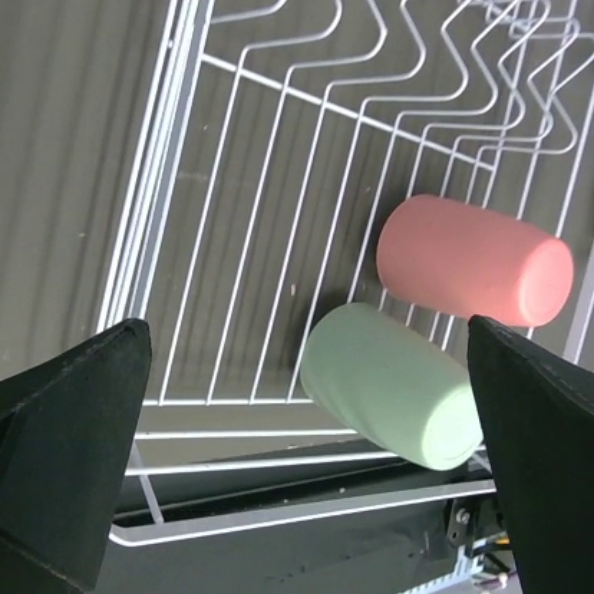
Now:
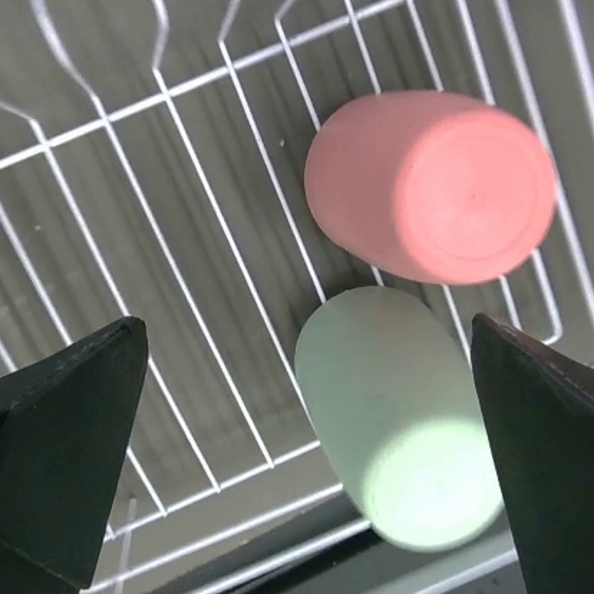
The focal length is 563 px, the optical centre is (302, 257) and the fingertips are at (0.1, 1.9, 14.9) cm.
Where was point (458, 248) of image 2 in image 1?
[532, 306]
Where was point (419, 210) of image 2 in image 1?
[527, 281]
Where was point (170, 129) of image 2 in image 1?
[309, 125]
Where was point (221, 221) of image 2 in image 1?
[298, 208]
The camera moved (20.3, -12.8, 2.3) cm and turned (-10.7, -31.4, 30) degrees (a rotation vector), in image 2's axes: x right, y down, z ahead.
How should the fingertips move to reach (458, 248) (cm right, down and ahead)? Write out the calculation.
In image 1: (532, 306)
Lens distortion: small
Without the rotation = (532, 306) rotated by (10.7, 31.4, -30) degrees = (1016, -108)
Disparity in x = 1016 - 458 = 558 px
Pixels from centre = 1016 - 302 = 714 px
Depth = (focal length * move right - pixels from centre * move ahead) / disparity = (563 * 20.3 - 714 * 2.3) / 558 = (11428.9 - 1642.2) / 558 = 9786.7 / 558 = 17.5 cm
Right of the camera = (x - centre x) * depth / focal length = (458 - 302) * 17.5 / 563 = 4.8 cm
Down from the camera = (y - centre y) * depth / focal length = (248 - 257) * 17.5 / 563 = -0.3 cm
Offset = (right, down, depth) - fingertips = (4.8, -0.3, 17.5) - (0.1, 1.9, 14.9) = (4.7, -2.2, 2.6) cm
Between the fingers? no
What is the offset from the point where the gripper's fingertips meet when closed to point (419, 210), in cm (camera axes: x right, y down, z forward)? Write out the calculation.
In image 1: (527, 281)
Lens distortion: small
Without the rotation = (527, 281) rotated by (10.7, 31.4, -30) degrees = (986, -136)
Disparity in x = 986 - 419 = 567 px
Pixels from centre = 986 - 302 = 684 px
Depth = (focal length * move right - pixels from centre * move ahead) / disparity = (563 * 20.3 - 684 * 2.3) / 567 = (11428.9 - 1573.2) / 567 = 9855.7 / 567 = 17.4 cm
Right of the camera = (x - centre x) * depth / focal length = (419 - 302) * 17.4 / 563 = 3.6 cm
Down from the camera = (y - centre y) * depth / focal length = (210 - 257) * 17.4 / 563 = -1.5 cm
Offset = (right, down, depth) - fingertips = (3.6, -1.5, 17.4) - (0.1, 1.9, 14.9) = (3.5, -3.4, 2.5) cm
Between the fingers? no
